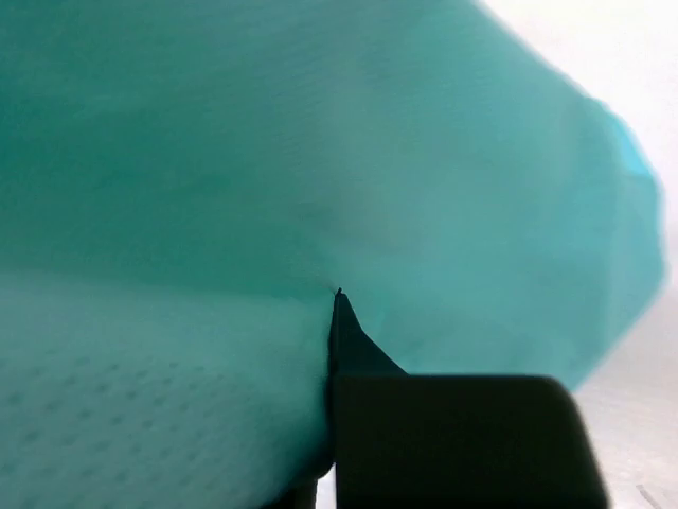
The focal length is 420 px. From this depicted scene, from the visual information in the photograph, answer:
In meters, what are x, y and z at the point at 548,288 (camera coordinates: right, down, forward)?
(0.107, 0.020, 0.221)

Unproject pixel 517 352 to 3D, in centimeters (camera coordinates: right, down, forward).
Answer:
(8.9, 5.3, 21.7)

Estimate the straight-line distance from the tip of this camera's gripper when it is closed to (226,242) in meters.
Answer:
0.060

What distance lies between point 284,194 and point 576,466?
0.173m

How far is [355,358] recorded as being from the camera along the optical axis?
88mm

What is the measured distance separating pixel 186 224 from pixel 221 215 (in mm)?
15

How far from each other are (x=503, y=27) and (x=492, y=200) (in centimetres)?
10.2

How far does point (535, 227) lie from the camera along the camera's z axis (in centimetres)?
22.5

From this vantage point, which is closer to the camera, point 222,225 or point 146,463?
point 146,463

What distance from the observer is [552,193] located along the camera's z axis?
0.226 metres

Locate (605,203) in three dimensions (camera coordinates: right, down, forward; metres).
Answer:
(0.138, -0.026, 0.222)

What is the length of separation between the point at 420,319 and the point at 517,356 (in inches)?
2.26

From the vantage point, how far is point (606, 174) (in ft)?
0.729

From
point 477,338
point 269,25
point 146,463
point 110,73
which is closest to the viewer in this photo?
point 146,463

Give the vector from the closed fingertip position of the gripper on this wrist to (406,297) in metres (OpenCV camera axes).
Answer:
(0.035, 0.004, 0.058)

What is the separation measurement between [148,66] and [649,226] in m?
0.254

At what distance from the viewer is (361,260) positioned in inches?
7.91

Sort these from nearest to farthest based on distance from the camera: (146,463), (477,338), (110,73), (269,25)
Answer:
(146,463) < (110,73) < (269,25) < (477,338)

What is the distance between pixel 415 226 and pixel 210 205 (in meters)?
0.100

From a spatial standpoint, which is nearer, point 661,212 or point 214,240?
point 214,240

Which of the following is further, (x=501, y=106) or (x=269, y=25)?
(x=501, y=106)

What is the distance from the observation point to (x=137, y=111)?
0.167 metres

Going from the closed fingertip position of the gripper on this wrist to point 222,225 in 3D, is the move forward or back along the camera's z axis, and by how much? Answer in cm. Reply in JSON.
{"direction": "forward", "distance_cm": 3.1}

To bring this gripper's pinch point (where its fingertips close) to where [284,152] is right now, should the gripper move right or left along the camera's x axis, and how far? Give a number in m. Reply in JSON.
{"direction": "left", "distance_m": 0.024}

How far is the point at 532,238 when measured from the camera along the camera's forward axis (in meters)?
0.224

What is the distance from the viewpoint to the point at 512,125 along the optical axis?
22.5 centimetres

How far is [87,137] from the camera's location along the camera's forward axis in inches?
6.32
